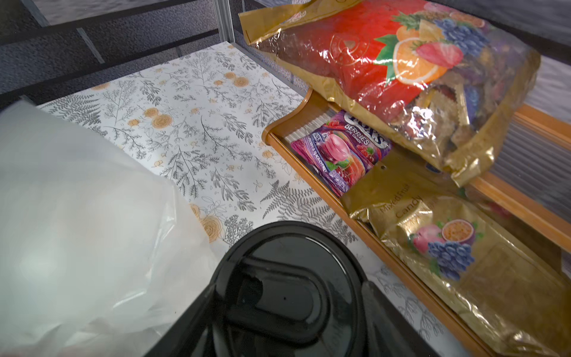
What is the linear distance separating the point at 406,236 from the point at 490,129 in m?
0.152

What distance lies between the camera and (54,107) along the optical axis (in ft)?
1.389

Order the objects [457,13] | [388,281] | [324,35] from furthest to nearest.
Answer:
1. [388,281]
2. [457,13]
3. [324,35]

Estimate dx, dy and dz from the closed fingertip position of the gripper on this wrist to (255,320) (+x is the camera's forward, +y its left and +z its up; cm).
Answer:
(-1.2, 1.4, -0.4)

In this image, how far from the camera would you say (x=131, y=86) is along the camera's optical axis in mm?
473

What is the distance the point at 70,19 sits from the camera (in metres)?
0.424

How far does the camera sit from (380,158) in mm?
341

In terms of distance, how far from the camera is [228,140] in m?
0.395

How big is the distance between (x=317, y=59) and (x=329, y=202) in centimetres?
18.5

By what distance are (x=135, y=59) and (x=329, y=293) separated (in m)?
0.713

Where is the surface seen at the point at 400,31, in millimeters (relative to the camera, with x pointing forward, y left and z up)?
(176, -99, 123)

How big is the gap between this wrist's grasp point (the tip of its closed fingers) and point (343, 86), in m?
0.170

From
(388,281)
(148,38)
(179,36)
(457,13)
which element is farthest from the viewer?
(179,36)

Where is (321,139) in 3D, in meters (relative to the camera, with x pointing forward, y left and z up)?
(0.349, -0.059, 0.067)

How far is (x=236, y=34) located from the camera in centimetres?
62.3

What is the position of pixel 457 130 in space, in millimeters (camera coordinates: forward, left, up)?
(151, -128, 35)

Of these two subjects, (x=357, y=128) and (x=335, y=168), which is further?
(x=357, y=128)

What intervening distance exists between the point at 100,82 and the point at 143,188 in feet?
1.930

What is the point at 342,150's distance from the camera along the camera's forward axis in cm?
33.7

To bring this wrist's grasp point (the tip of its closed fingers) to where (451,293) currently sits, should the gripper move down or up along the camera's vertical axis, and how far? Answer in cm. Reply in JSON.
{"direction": "down", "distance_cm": 6.6}

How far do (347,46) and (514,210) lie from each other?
0.597 ft

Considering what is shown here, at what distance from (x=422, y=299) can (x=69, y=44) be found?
0.796 metres

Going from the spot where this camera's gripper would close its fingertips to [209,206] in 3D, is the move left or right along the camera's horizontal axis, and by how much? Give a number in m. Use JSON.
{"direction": "left", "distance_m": 0.126}

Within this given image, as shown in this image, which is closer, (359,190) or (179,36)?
(359,190)

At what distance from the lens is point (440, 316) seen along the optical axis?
0.757 ft

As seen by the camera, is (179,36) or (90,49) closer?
(90,49)

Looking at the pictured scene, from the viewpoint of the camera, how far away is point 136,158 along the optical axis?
362mm
